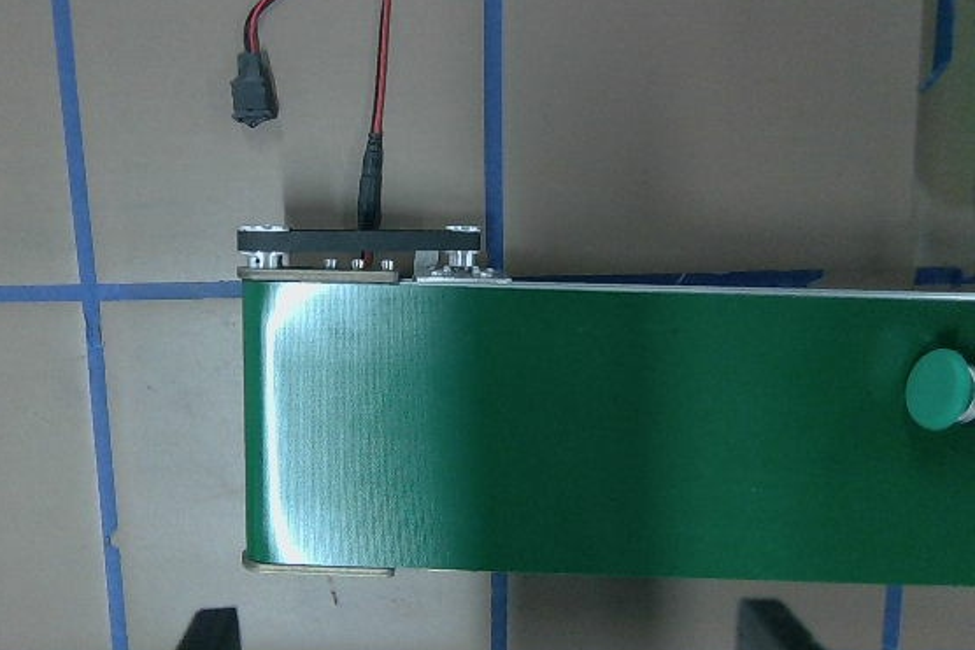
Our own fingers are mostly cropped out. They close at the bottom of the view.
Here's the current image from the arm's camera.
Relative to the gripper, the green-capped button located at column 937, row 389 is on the right.
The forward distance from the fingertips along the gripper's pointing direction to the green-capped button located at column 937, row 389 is 24 centimetres.
